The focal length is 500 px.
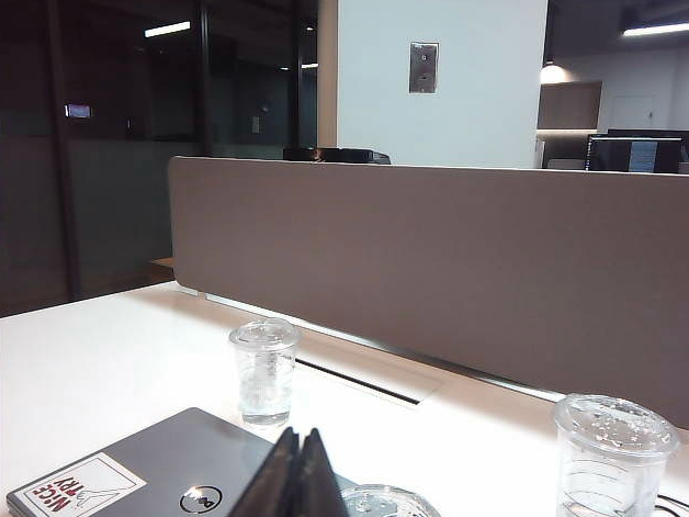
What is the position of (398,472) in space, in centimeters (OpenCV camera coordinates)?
(6.3, 24.7, 57.9)

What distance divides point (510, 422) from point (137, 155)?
3.659 metres

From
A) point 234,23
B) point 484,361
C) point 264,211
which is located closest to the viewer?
point 484,361

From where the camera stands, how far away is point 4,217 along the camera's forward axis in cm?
310.4

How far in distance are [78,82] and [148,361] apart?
10.349 feet

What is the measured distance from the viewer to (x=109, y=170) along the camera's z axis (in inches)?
140.84

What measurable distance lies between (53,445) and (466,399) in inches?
22.09

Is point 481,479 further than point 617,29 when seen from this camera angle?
No

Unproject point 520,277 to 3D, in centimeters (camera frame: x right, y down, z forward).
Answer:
(25.9, 2.7, 73.2)

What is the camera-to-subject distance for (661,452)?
14.77 inches

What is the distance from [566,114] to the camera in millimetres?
4584

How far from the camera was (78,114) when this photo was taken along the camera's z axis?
336.8 centimetres

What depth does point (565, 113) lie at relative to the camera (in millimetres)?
4584

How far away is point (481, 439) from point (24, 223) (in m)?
3.401

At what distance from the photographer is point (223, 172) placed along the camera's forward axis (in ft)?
3.619

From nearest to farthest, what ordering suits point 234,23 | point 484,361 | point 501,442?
point 501,442, point 484,361, point 234,23

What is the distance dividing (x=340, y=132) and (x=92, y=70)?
2078 millimetres

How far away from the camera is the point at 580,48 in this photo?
14.589 feet

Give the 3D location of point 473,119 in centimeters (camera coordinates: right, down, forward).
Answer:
(63.2, -68.3, 243.9)

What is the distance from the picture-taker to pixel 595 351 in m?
0.687

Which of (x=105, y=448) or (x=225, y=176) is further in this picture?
(x=225, y=176)

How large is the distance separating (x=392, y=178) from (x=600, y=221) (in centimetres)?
32.6

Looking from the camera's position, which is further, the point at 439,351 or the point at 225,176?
the point at 225,176
